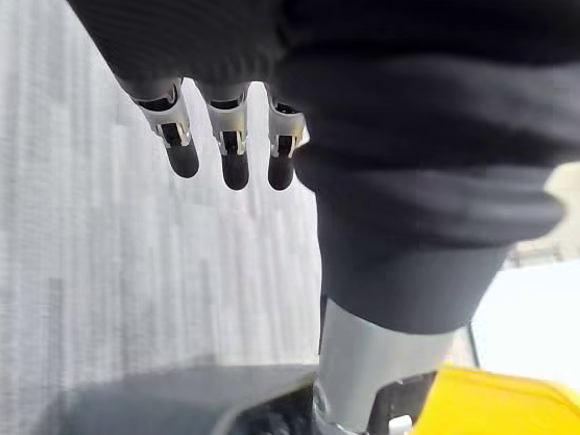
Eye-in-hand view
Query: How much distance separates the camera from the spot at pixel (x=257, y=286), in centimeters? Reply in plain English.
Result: Relative to the camera, the spot at pixel (x=257, y=286) sits at a depth of 81.1 cm.
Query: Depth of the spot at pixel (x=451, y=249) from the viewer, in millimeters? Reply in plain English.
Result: The spot at pixel (x=451, y=249) is at a depth of 67 mm.
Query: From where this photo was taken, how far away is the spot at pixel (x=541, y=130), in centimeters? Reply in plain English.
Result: The z-distance from the camera to the spot at pixel (x=541, y=130) is 5.3 cm.
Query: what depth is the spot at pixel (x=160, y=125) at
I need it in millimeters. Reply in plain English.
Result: The spot at pixel (x=160, y=125) is at a depth of 142 mm.
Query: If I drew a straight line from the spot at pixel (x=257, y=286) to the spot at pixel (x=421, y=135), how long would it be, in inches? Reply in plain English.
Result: The direct distance between the spot at pixel (x=257, y=286) and the spot at pixel (x=421, y=135) works out to 30.9 in.
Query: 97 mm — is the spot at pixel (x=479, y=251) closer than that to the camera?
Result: yes
